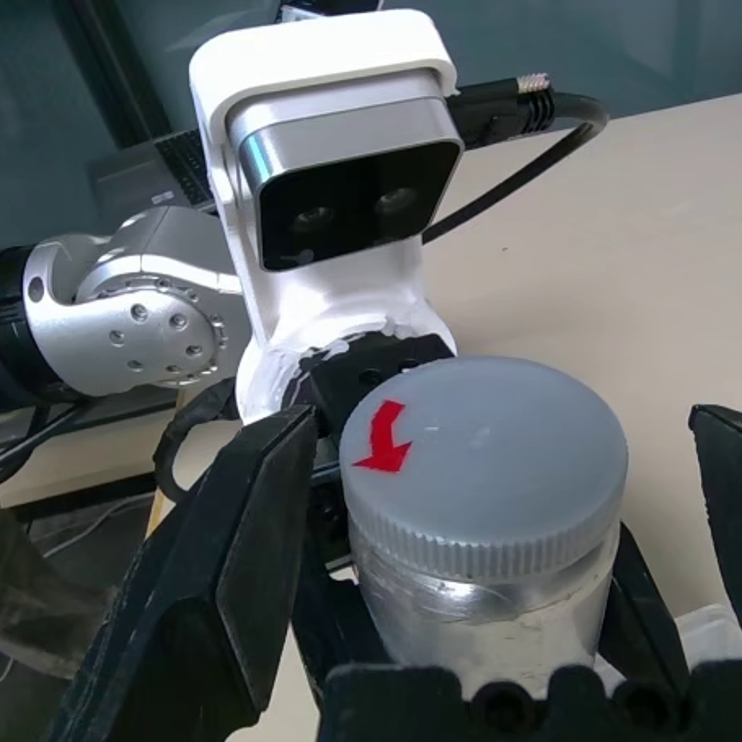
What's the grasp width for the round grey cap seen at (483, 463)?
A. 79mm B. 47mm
B
